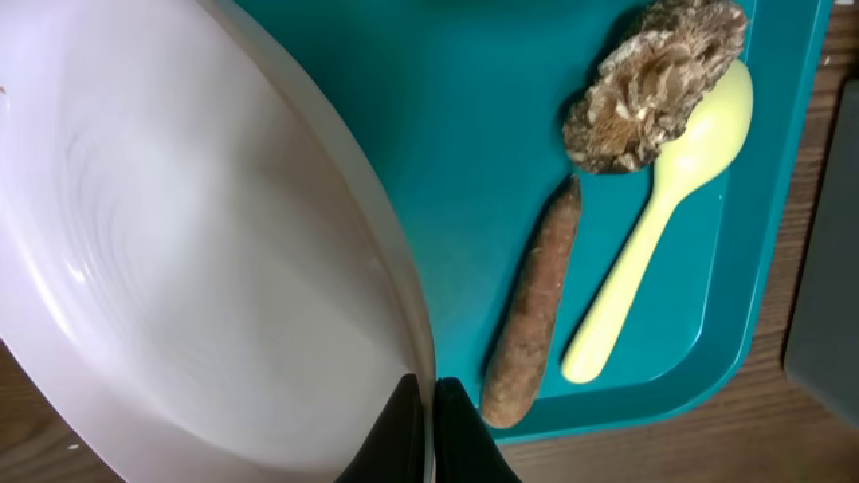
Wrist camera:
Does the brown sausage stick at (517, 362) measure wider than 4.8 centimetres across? No.
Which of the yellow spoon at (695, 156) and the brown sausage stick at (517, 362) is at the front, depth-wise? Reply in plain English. Of the yellow spoon at (695, 156) and the brown sausage stick at (517, 362), the one in front from the camera's view is the yellow spoon.
